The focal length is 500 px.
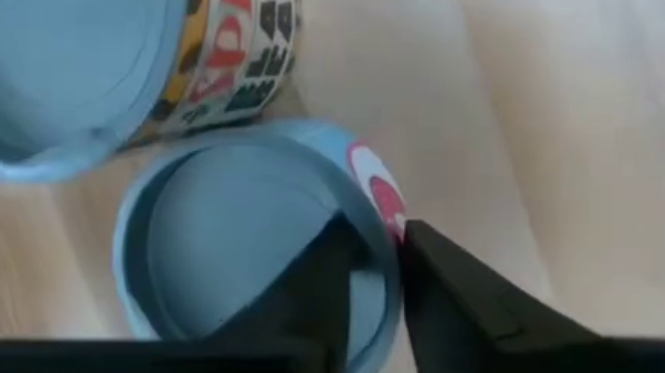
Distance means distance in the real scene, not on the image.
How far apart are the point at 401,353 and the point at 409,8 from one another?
0.079m

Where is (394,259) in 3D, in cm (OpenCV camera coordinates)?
(1.1, 1.3, 9.0)

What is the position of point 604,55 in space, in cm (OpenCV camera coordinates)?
(5.2, -2.5, 9.4)

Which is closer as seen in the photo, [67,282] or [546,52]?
[546,52]

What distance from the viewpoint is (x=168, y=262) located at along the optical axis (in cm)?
11.5

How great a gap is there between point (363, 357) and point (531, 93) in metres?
0.061

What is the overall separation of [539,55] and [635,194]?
3.4 centimetres

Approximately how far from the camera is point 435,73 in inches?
3.96

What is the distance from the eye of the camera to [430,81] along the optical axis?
10.1 centimetres

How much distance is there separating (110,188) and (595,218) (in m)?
0.111

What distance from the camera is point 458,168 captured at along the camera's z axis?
105 millimetres

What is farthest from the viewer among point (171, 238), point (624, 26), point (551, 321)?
point (171, 238)

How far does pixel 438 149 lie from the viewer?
10.5 cm

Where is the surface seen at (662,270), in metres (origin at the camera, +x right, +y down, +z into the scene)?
(0.068, 0.017, 0.104)

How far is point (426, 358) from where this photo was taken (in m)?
0.083

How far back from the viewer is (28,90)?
0.083 m

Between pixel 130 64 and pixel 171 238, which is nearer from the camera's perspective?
pixel 130 64

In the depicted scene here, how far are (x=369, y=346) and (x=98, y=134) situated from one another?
6.2cm

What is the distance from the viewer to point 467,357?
0.213 feet

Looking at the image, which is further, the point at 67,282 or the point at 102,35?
the point at 67,282

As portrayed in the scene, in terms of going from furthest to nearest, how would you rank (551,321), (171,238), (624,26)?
(171,238) → (624,26) → (551,321)

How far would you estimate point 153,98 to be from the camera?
69 mm

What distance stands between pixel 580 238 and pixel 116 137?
0.300 feet
